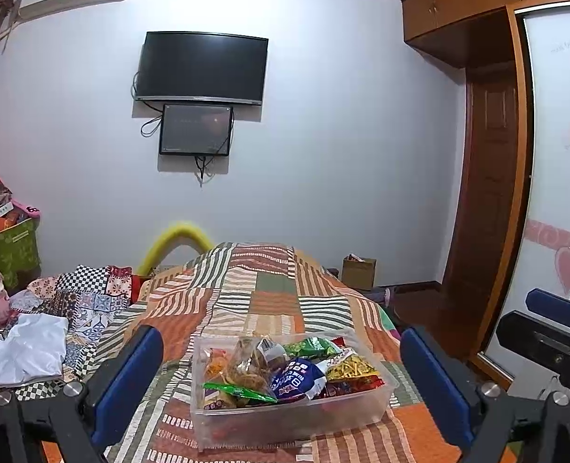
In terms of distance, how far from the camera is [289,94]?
164.5 cm

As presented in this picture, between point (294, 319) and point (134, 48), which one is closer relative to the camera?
point (294, 319)

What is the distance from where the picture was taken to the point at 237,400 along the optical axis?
30.6cm

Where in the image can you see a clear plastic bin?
(282, 420)

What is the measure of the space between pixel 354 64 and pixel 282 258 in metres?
1.544

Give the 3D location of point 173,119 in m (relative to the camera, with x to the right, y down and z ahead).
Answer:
(-0.609, -0.620, 1.422)

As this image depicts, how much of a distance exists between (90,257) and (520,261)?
7.871ft

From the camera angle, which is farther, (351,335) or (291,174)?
(291,174)

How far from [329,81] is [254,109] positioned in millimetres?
541

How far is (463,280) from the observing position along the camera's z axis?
203.2 cm

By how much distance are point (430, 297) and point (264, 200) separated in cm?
162.3

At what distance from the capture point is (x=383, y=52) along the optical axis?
1.740m

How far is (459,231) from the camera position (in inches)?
83.30

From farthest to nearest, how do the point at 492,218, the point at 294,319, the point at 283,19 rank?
the point at 492,218
the point at 283,19
the point at 294,319

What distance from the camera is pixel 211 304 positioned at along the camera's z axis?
2.030ft

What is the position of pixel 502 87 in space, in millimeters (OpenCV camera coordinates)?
(1674, -1140, 1551)

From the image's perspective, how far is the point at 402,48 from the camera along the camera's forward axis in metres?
1.774

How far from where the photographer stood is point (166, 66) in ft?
4.377
